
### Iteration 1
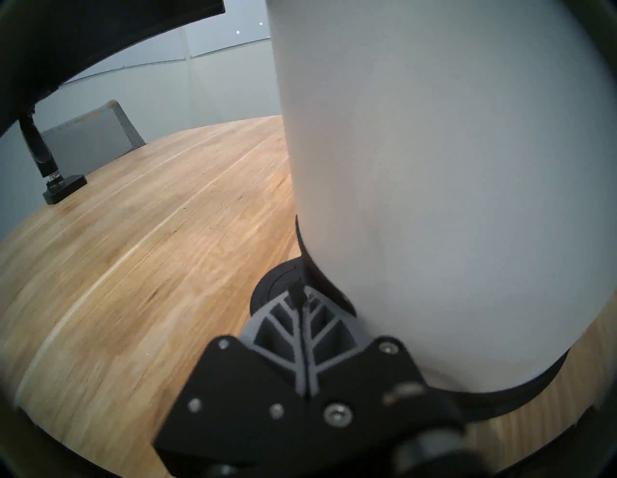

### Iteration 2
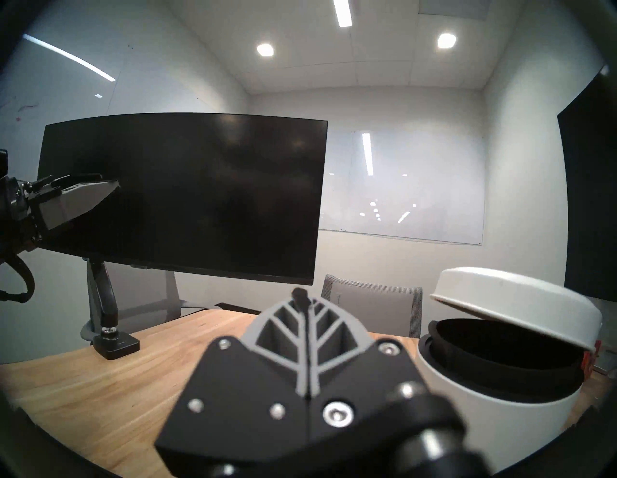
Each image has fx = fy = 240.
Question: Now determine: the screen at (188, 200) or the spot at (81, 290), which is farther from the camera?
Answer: The spot at (81, 290).

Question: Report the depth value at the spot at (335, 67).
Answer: 253.3 cm.

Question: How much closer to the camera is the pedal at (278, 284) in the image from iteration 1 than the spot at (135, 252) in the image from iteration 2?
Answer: 35.6 cm.

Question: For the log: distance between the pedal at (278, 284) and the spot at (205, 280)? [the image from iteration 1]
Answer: 6.1 cm.

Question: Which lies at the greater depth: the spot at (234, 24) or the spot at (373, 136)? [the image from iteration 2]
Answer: The spot at (373, 136).

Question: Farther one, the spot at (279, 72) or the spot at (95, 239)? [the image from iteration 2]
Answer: The spot at (279, 72).

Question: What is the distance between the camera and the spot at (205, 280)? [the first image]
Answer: 16.8 cm.

